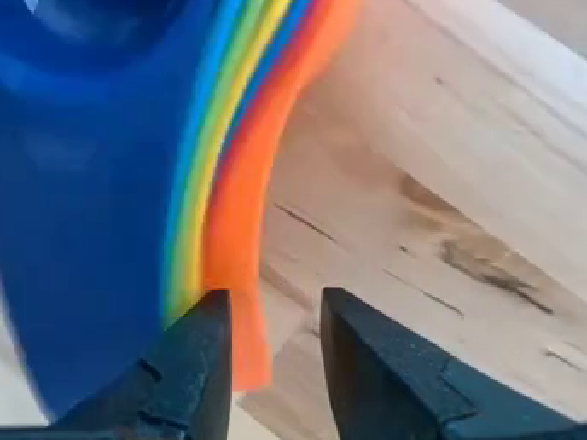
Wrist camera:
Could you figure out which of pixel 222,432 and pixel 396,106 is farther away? pixel 396,106
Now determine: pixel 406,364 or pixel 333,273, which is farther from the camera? pixel 333,273
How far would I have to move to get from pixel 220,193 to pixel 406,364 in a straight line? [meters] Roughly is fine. approx. 0.05 m
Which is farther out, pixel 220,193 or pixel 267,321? pixel 267,321
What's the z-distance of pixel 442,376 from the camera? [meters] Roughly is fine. approx. 0.07 m
